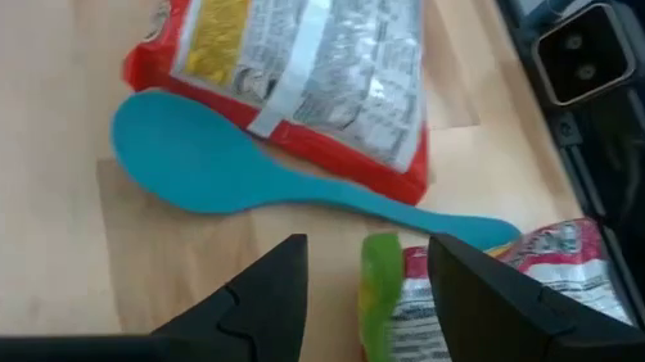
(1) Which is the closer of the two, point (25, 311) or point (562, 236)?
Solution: point (25, 311)
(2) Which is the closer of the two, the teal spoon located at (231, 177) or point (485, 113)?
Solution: the teal spoon located at (231, 177)
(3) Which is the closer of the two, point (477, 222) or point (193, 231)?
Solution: point (193, 231)
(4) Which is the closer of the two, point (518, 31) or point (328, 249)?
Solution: point (328, 249)
